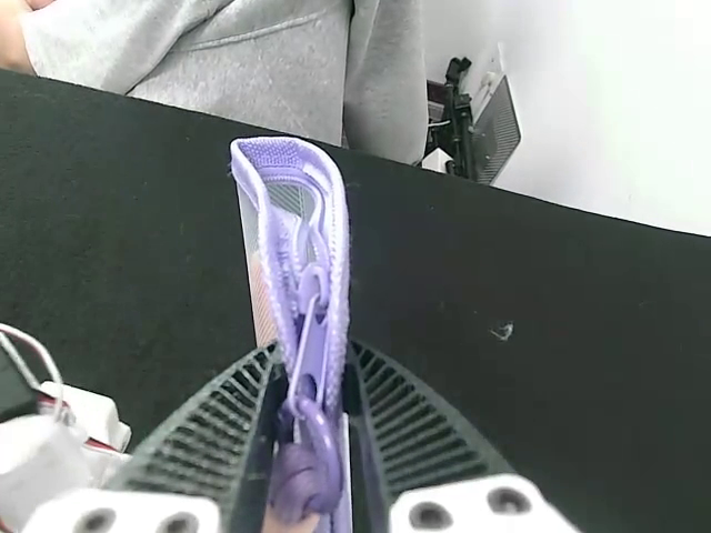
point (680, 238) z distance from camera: 50.5 centimetres
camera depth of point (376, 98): 57.7 centimetres
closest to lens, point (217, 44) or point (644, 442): point (644, 442)
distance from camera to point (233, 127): 46.6 centimetres
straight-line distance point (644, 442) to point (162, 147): 44.9 centimetres
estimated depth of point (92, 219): 38.2 centimetres
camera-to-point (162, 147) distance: 43.6 centimetres
